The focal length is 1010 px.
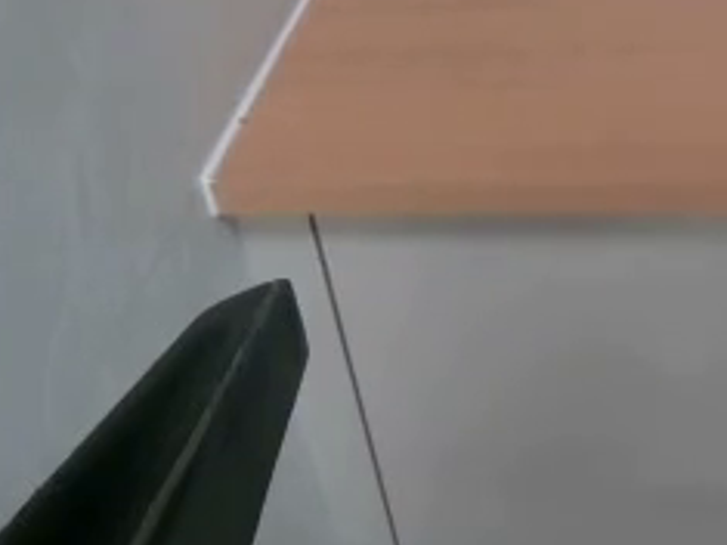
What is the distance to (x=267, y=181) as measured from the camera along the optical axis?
15.38 inches

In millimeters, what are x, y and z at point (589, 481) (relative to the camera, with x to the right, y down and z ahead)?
(114, 106, 499)

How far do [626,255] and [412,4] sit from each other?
7.07 inches

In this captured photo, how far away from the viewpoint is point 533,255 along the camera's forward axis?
16.08 inches

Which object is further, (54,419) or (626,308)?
(626,308)

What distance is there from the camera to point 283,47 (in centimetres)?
46.8

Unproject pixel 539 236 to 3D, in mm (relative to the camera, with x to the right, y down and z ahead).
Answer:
(71, -14, 402)

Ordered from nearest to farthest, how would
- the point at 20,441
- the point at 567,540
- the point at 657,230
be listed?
the point at 20,441 → the point at 657,230 → the point at 567,540

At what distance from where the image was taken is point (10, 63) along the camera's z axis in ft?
0.879

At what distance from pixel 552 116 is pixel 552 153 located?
0.030 m

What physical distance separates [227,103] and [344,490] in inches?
8.70

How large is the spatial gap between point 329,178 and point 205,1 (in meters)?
0.072

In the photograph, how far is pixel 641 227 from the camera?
388 millimetres

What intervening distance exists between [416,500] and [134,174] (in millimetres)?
266

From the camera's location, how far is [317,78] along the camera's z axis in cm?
44.6

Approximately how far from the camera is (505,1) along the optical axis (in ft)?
1.652

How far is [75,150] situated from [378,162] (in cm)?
12.6

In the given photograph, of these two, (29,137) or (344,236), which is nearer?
(29,137)

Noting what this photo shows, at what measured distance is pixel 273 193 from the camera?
0.394 metres

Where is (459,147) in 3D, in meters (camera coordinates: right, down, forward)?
(0.038, -0.048, 0.395)

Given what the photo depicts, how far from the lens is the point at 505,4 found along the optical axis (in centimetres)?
50.0

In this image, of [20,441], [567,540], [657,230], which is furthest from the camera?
[567,540]

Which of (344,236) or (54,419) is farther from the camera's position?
(344,236)
